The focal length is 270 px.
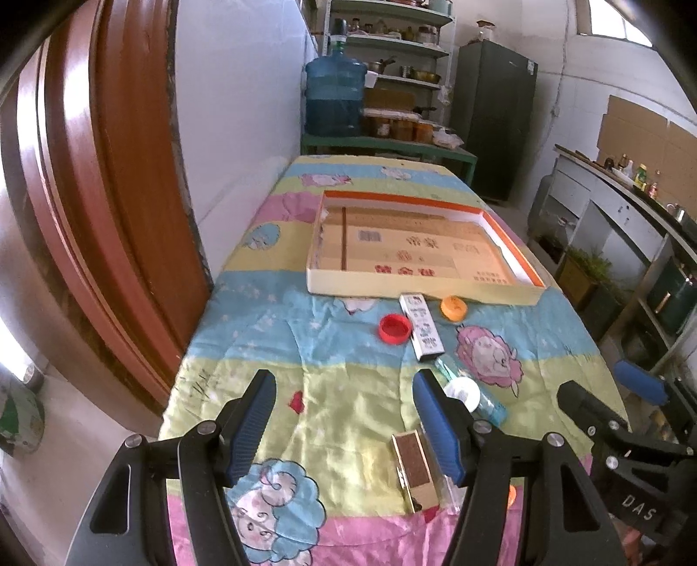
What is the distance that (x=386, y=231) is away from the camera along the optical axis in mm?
375

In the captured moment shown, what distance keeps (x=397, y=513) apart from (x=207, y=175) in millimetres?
355

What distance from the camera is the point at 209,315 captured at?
10.03 inches

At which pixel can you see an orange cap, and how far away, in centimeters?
(453, 307), 26.7 centimeters

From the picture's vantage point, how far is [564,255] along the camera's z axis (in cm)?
108.4

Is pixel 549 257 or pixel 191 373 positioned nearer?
pixel 191 373

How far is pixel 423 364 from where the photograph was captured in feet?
0.751

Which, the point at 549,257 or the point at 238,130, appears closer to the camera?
the point at 238,130

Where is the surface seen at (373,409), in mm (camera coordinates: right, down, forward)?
(22, 82, 197)

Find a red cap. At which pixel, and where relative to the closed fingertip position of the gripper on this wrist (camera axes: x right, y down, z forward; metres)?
(394, 329), offset (0.048, -0.011, 0.123)

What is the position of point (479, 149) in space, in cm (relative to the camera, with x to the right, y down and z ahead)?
(110.2, -127.3, 172.7)

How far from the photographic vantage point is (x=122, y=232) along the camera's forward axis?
0.138 m

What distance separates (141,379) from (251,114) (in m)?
0.433

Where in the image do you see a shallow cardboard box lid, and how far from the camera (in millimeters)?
(418, 282), 272 millimeters

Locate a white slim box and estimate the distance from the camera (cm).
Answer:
(421, 327), 24.7 cm

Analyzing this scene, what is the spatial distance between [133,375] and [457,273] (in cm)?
46.2

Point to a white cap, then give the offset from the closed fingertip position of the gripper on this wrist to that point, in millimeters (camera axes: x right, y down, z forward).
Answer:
[464,390], offset (96, 34, 61)

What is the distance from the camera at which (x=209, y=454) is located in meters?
0.062

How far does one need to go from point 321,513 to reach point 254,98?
1.769 feet

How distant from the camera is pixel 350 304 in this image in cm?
27.4

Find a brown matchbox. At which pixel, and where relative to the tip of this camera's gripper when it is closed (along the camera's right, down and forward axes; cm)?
[414,468], offset (4.6, 7.5, 2.0)

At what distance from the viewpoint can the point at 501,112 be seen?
1462 mm

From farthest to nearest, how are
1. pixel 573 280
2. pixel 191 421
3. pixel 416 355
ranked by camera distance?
1. pixel 573 280
2. pixel 416 355
3. pixel 191 421
